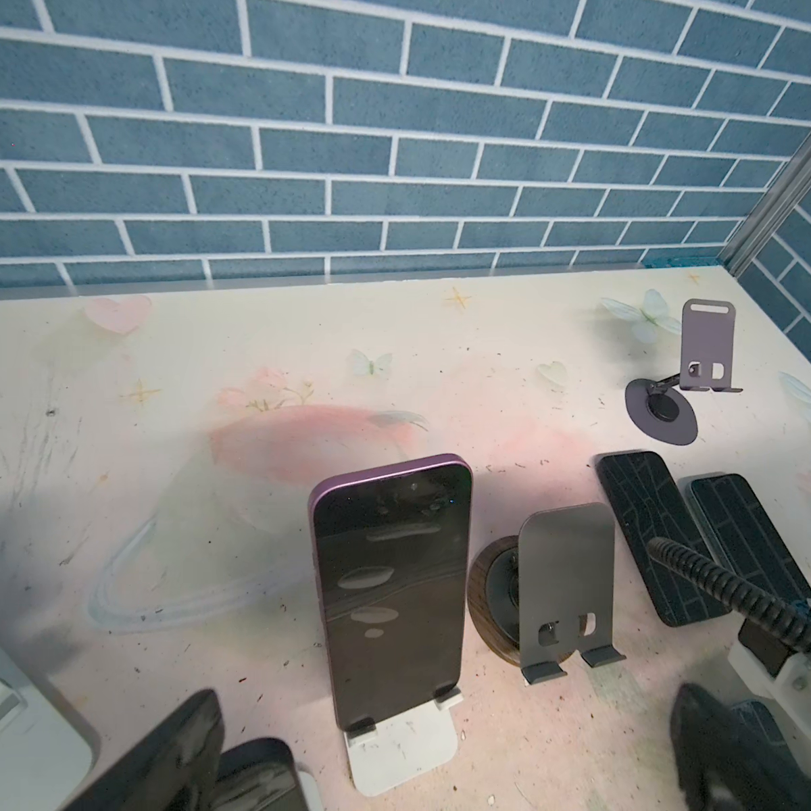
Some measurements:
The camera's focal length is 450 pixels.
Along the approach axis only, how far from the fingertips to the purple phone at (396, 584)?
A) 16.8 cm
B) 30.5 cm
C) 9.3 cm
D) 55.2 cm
C
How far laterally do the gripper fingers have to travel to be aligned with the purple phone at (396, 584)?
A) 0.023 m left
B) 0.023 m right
A
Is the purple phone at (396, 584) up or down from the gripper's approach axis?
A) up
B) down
B
